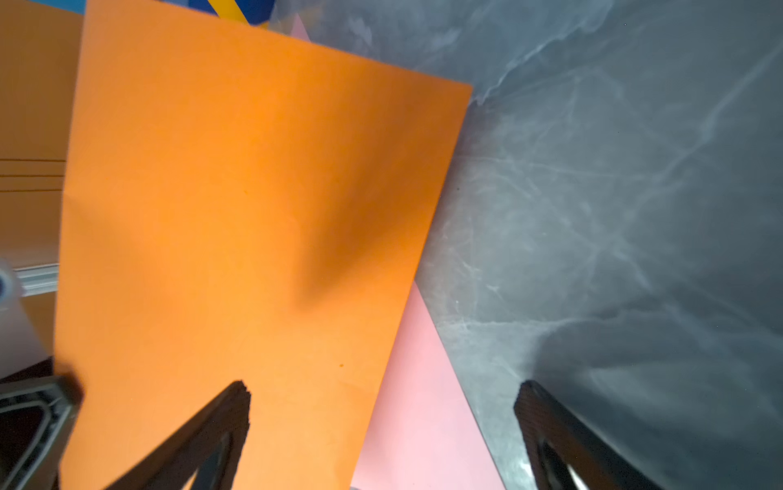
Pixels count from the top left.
Question: Report the orange sheet at pixel (254, 191)'s offset above or below the gripper's aim line in the end effector's frame.
Answer: Estimate: 51 mm up.

Question: how far in front of the tool tip is the orange sheet at pixel (254, 191), along the approach
Answer: Estimated 54 mm.

Question: Does the orange sheet at pixel (254, 191) sit on the left-hand side of the gripper in this picture? True or false?
Answer: True.

